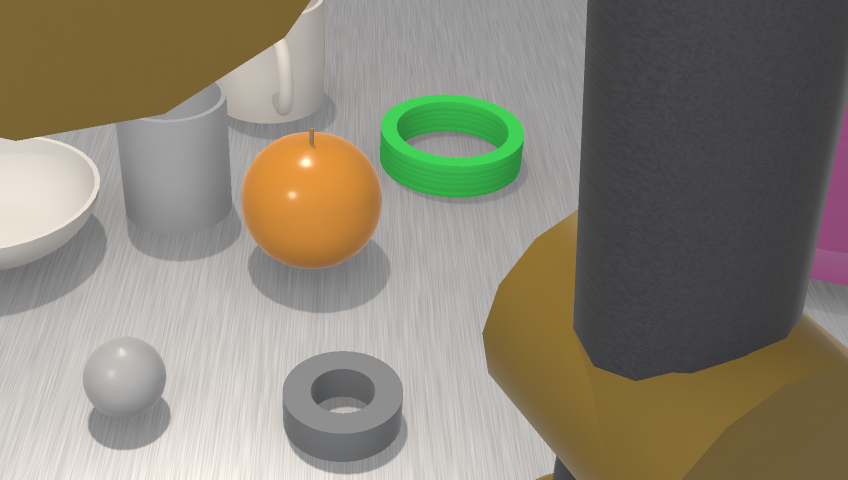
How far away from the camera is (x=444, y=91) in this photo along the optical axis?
86.8 centimetres

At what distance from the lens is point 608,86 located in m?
0.307

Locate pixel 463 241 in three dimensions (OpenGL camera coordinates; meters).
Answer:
(0.024, -0.001, -0.707)

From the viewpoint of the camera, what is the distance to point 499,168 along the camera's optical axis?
2.451 feet

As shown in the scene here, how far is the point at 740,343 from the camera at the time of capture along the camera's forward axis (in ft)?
1.121

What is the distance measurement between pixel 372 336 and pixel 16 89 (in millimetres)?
478

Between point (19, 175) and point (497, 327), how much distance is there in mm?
419

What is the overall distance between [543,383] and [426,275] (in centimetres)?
29.1

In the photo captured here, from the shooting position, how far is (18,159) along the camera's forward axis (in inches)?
28.17

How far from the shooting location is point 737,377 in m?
0.341

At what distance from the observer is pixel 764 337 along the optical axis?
1.132ft

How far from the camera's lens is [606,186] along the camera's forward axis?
0.325m

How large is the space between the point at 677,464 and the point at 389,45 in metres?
0.640

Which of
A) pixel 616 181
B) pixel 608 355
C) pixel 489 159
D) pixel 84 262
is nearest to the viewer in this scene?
pixel 616 181

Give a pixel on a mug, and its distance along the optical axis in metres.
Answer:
(178, 165), 0.670 metres

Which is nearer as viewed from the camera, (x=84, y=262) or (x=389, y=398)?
(x=389, y=398)

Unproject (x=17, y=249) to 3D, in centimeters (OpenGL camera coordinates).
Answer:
(-22.2, -0.5, -62.3)

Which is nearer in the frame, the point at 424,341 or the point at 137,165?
the point at 424,341
